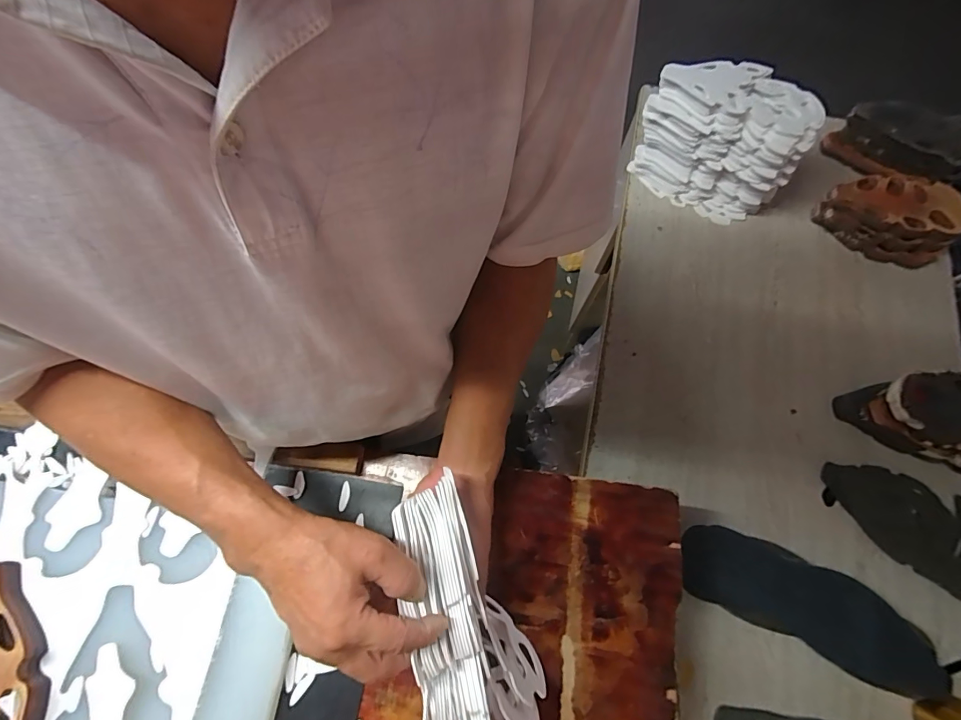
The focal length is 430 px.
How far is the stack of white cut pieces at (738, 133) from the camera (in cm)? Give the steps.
Endpoints: (646, 101), (795, 170)
Real size ≈ 27.6 cm
Apparent size = √((795 − 646)² + (170 − 101)²) = 164 px
Distance = focal length × real size / apparent size = 430 × 27.6 / 164 = 72.4 cm
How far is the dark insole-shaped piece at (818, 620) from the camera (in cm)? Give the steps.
Endpoints: (681, 543), (951, 678)
Real size ≈ 38.9 cm
Apparent size = √((951 − 681)² + (678 − 543)²) = 302 px
Distance = focal length × real size / apparent size = 430 × 38.9 / 302 = 55.4 cm
